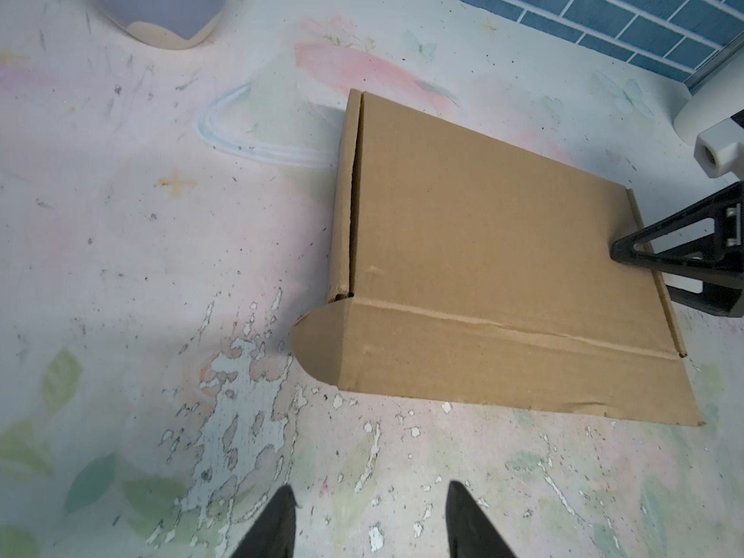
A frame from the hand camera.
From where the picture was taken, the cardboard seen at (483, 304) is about 0.20m away.
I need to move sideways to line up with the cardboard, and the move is 0.07m to the right.
